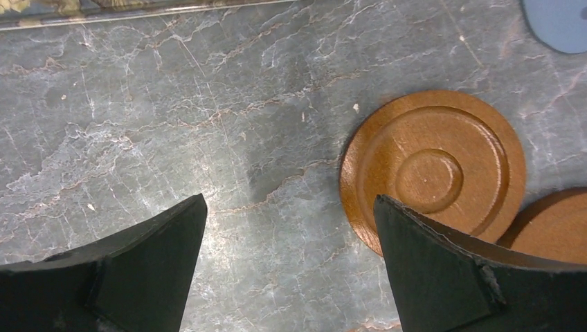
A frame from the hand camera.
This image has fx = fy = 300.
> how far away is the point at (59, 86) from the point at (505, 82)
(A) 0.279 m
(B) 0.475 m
A
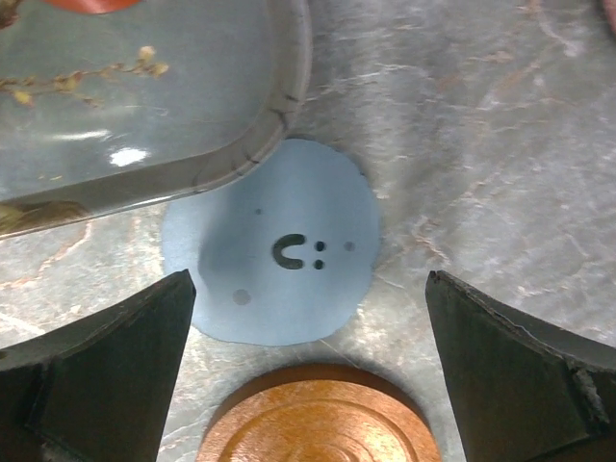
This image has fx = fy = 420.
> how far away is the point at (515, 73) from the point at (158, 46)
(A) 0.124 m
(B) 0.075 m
A
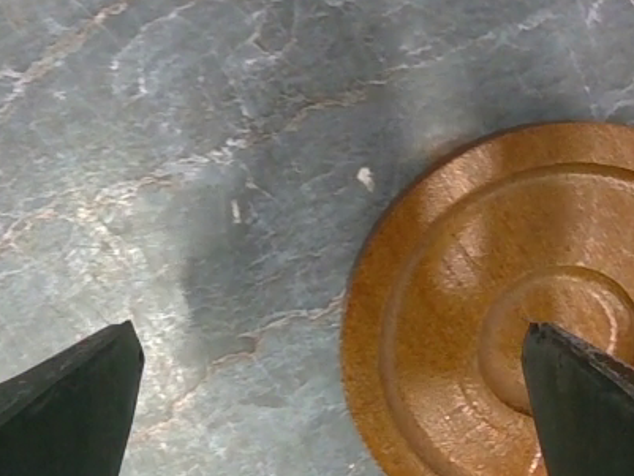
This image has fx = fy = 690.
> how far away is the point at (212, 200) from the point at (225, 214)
0.005 m
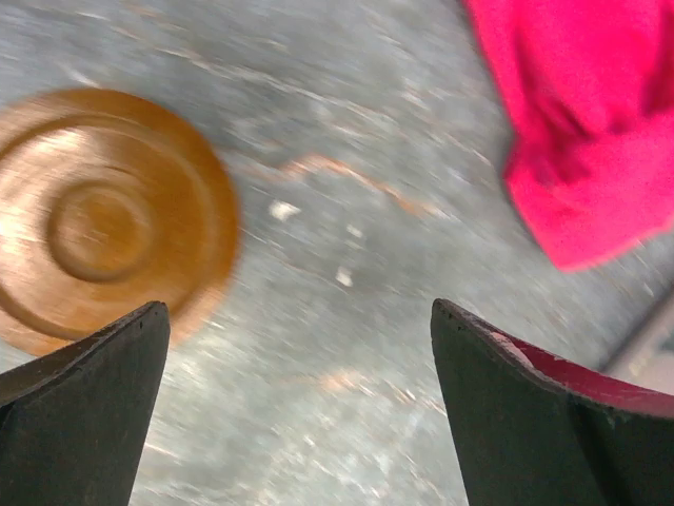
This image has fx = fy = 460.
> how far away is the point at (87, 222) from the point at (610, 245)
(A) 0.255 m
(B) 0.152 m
A
